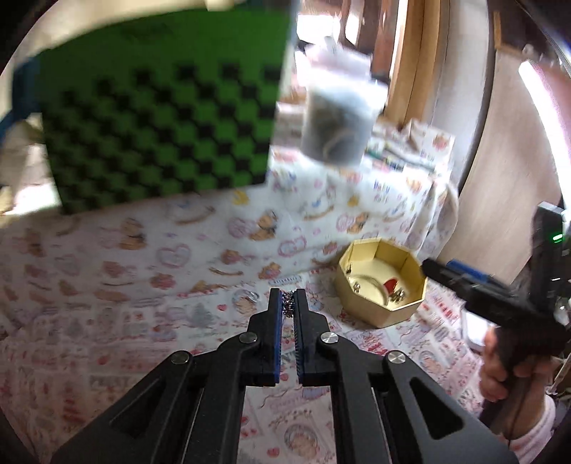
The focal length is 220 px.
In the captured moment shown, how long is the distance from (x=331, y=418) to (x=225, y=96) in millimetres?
270

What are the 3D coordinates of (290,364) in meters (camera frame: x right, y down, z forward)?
(0.006, 0.127, 0.195)

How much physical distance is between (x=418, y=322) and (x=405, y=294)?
4.4 centimetres

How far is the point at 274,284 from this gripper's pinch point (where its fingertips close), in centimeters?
14.6

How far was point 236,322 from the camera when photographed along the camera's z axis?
22.6 centimetres

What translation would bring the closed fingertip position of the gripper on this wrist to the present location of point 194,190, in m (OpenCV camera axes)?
(-0.065, -0.069, 0.018)

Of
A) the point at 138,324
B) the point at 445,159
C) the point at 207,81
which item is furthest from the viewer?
the point at 445,159

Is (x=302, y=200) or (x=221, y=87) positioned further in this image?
(x=302, y=200)

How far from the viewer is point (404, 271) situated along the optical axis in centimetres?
30.3

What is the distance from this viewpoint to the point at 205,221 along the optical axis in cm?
19.3

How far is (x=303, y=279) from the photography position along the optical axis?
28.8 cm

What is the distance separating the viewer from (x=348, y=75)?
0.324m

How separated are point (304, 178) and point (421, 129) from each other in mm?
327

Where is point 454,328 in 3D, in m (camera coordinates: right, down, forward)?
(0.266, 0.141, 0.243)

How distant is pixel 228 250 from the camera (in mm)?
227

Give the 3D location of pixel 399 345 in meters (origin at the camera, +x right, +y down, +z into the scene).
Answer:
(0.142, 0.132, 0.219)

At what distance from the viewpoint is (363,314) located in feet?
0.791

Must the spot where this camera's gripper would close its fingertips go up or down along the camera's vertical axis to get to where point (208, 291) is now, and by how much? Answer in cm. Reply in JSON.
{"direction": "down", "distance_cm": 2.9}

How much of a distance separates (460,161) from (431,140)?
0.254ft

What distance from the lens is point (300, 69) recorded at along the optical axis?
0.312 m

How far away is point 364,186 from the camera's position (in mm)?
236

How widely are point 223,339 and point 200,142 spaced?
0.187 m

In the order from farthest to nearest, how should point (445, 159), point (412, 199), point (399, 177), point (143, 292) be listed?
point (445, 159) > point (412, 199) > point (399, 177) > point (143, 292)

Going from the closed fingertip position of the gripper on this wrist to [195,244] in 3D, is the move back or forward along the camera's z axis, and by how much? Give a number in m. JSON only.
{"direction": "forward", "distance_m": 0.075}

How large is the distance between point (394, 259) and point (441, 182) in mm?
168

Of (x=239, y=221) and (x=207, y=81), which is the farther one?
(x=239, y=221)

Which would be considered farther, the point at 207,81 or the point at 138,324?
the point at 138,324
